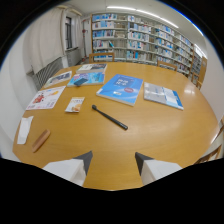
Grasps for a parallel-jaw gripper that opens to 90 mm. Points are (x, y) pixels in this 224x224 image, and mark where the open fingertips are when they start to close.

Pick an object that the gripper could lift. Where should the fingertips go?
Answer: [[106, 121], [111, 114]]

